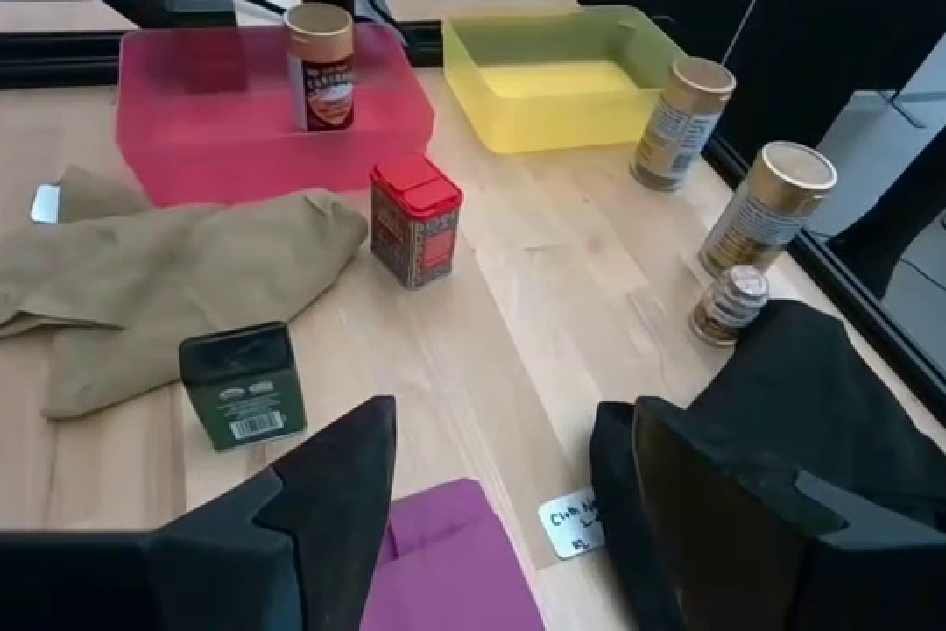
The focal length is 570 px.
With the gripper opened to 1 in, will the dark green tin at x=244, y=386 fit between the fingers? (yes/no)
no

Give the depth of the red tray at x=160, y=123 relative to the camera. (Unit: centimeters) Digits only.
53.8

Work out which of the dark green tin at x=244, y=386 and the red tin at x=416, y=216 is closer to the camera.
dark green tin

